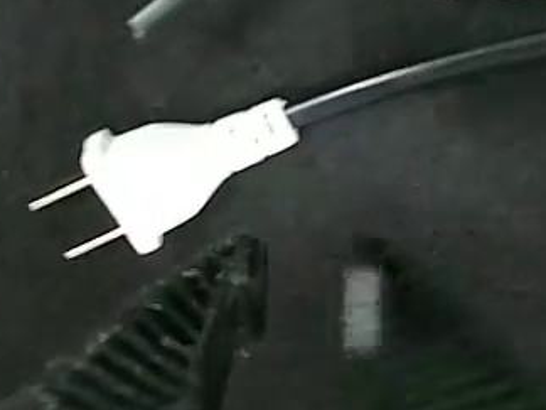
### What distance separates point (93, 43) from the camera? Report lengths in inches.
5.6 in

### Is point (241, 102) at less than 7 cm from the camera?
no

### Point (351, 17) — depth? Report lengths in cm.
13.7 cm

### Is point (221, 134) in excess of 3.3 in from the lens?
yes

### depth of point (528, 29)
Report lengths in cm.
13.5 cm

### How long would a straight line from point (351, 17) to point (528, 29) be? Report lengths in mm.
32 mm

